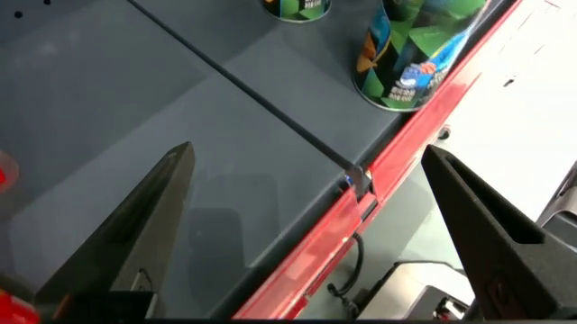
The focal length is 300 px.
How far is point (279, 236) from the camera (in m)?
0.179
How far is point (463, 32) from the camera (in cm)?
17.6
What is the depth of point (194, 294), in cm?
16.4
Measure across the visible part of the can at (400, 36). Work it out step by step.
Actual span ≈ 6.1 cm
Edges: (372, 21), (452, 64)
Span in pixels = √((452 − 372)² + (64 − 21)²) = 91 px
